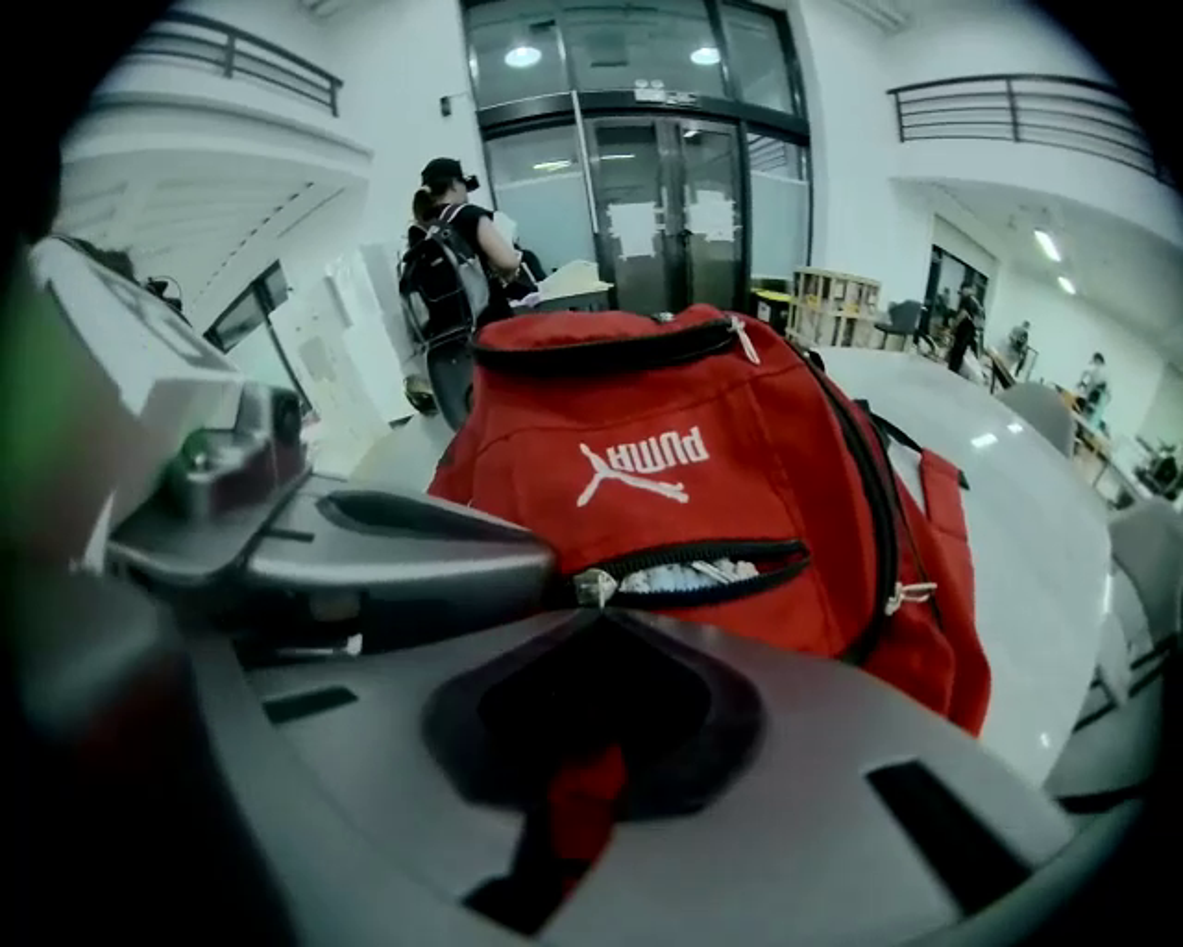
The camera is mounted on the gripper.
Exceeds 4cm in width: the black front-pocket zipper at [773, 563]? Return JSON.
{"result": false}

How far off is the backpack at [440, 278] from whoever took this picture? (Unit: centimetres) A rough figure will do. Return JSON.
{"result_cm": 81}

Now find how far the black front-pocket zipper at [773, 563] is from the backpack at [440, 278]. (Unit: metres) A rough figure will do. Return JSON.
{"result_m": 1.21}

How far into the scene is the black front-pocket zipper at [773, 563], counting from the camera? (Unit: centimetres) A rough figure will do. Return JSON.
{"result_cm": 12}

